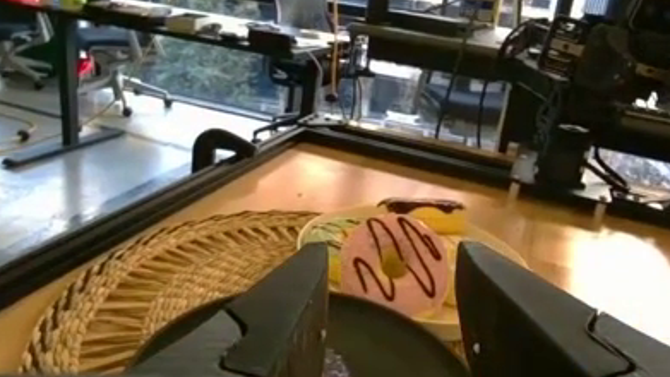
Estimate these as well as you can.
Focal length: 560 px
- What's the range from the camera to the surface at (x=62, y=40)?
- ~312.2 centimeters
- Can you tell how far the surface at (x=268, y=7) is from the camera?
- ~348.9 centimeters
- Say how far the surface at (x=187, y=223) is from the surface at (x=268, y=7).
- ~320.3 centimeters
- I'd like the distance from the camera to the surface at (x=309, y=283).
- ~8.5 centimeters
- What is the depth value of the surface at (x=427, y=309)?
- ~38.8 centimeters
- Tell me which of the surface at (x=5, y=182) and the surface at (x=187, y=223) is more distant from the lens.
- the surface at (x=5, y=182)
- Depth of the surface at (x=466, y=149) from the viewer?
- ~83.9 centimeters
